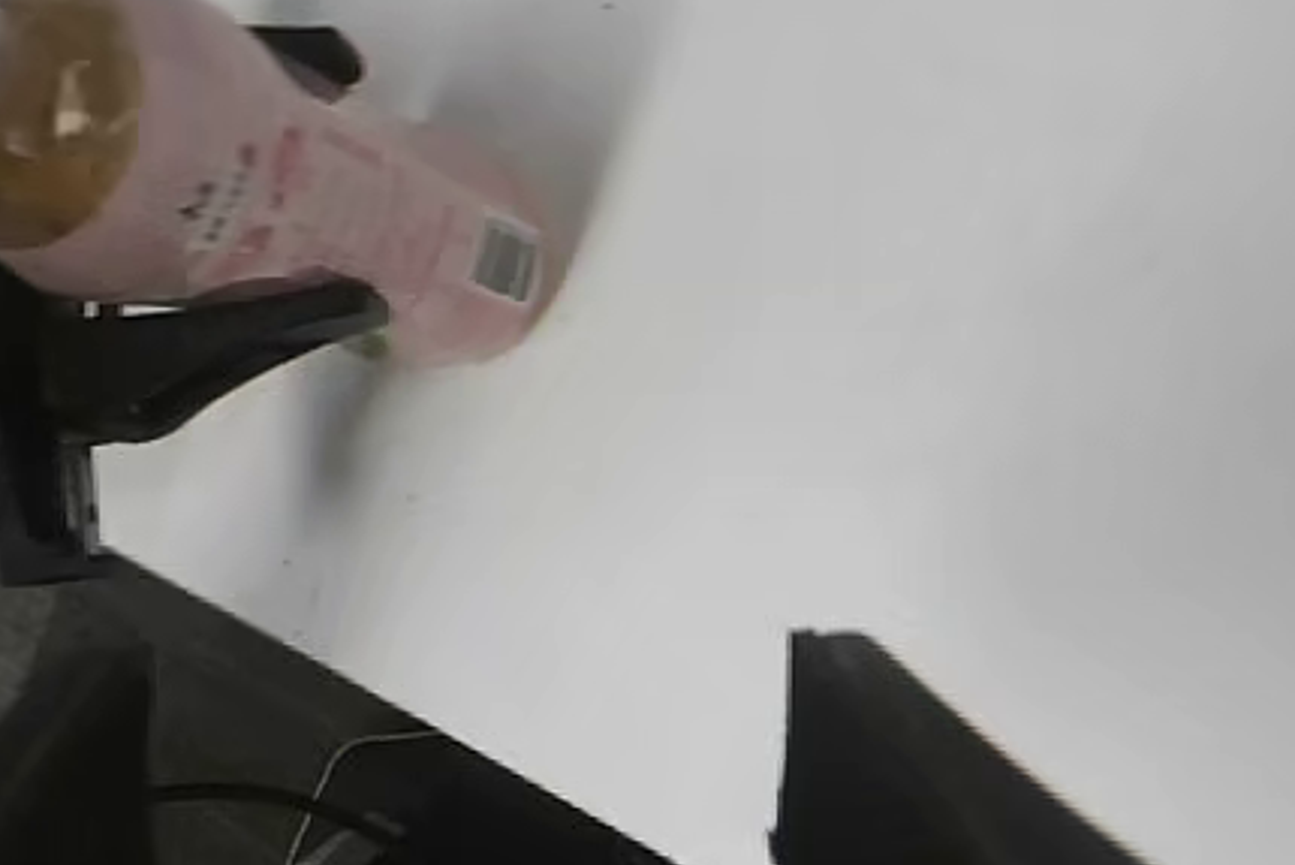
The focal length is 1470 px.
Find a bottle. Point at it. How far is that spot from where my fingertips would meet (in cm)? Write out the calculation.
Where the fingertips would meet: pixel (468, 749), depth ≈ 12.1 cm
Bottle: pixel (103, 131), depth ≈ 22.4 cm
Ahead = object depth − fingertip depth = 22.4 − 12.1 = 10.3 cm
Right of the fingertips ≈ -5.6 cm
Down from the fingertips ≈ -7.2 cm
Distance = √(ahead² + right² + down²) = √(10.3² + (-5.6)² + (-7.2)²) = 13.8 cm
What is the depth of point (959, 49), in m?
0.36
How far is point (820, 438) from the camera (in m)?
0.37
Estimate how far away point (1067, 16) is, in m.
0.35
